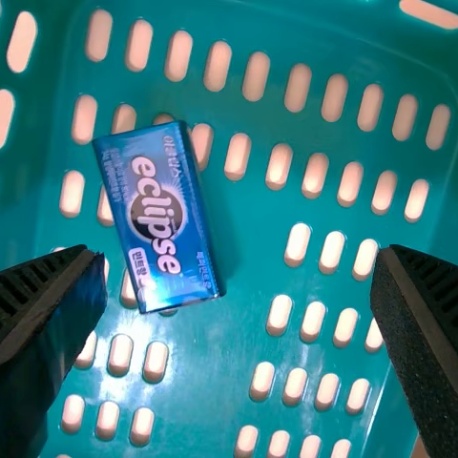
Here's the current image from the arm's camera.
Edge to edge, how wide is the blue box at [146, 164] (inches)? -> It's about 1.5 inches across.
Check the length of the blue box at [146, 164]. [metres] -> Around 0.080 metres long.
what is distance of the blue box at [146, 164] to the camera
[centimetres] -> Approximately 16.0 centimetres.
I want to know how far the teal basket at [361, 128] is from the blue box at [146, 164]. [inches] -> Straight line: 4.0 inches.
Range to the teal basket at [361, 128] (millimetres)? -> I'd say 179 millimetres.
